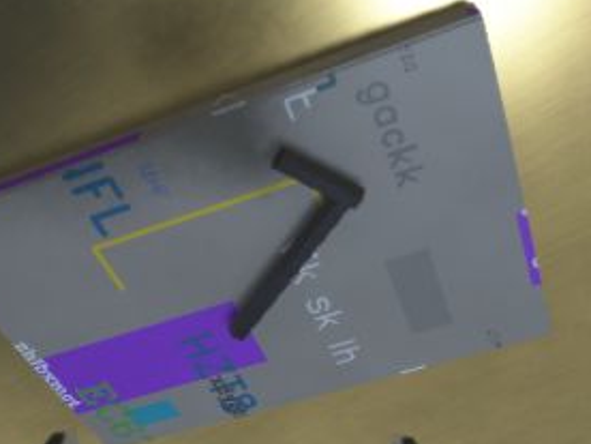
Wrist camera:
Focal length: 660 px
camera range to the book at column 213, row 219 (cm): 19.5
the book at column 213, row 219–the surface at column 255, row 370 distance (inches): 2.6
